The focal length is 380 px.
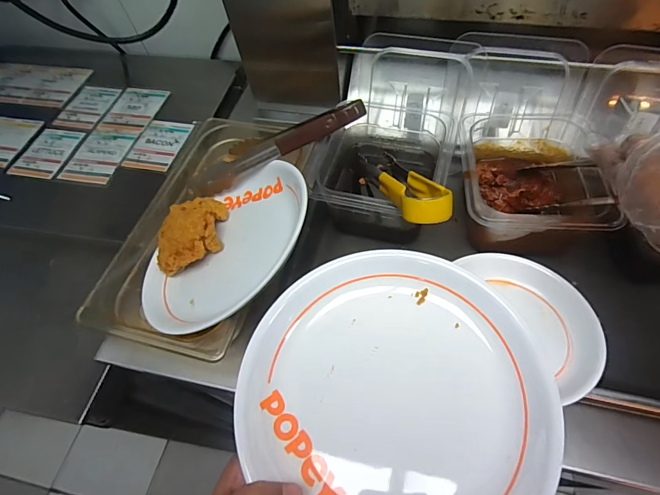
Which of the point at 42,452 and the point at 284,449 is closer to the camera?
the point at 284,449

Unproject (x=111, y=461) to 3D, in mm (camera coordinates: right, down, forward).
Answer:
(-642, 632, 1192)

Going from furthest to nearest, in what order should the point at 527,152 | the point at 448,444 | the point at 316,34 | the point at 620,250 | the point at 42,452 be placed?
the point at 42,452 → the point at 316,34 → the point at 527,152 → the point at 620,250 → the point at 448,444

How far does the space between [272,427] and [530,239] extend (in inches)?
14.76

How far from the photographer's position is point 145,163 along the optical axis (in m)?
0.683

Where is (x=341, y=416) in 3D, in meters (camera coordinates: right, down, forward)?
(0.010, 0.128, 0.296)

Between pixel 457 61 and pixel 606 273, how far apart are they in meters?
0.313

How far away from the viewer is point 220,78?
0.802 metres

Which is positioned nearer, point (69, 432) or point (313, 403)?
point (313, 403)

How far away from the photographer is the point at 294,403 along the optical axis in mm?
298

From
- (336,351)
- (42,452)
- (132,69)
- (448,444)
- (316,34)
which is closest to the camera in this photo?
(448,444)

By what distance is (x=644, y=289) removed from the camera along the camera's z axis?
16.56 inches

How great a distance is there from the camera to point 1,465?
3.978ft

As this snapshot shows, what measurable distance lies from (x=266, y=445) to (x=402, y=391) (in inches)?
4.30

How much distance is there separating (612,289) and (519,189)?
0.156m

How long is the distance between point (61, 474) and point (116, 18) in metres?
1.275

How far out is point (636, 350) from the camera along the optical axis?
1.325 ft

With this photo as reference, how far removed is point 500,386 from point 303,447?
0.501ft

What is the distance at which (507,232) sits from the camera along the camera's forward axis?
1.372 feet

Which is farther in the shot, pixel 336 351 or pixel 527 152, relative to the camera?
pixel 527 152

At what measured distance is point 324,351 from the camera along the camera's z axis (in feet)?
1.041

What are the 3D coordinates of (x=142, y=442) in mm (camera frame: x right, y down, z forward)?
(-562, 588, 1213)

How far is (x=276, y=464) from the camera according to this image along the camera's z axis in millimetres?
272
